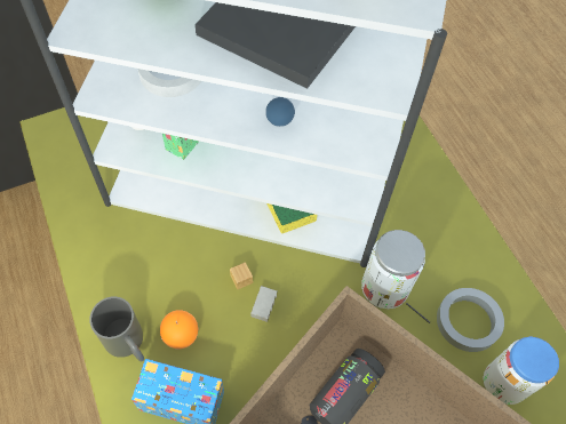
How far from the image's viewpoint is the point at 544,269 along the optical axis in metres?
2.181

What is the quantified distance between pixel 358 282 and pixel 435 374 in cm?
21.4

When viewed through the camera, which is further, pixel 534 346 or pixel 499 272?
pixel 499 272

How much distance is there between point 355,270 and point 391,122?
1.030ft

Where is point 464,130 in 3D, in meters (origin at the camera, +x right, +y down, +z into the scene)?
(0.659, -0.297, 2.437)

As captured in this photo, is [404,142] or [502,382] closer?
[404,142]

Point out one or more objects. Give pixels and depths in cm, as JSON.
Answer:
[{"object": "cube", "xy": [241, 276], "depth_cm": 113.6}, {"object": "jar", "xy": [392, 269], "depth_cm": 102.0}, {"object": "block", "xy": [264, 303], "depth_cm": 112.8}]

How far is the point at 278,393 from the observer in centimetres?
107.0

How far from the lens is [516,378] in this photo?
98.1 centimetres

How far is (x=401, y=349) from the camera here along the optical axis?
104.3cm

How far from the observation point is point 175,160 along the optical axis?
1103 millimetres

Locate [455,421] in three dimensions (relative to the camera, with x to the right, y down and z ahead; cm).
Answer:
(26.9, 32.7, 106.1)

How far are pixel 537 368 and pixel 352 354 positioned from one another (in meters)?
0.268

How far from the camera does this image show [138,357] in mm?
1024

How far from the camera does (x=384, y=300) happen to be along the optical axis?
3.644 ft

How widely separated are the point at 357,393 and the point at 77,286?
1.700ft

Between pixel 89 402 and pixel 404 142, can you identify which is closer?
pixel 404 142

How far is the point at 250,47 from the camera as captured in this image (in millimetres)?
827
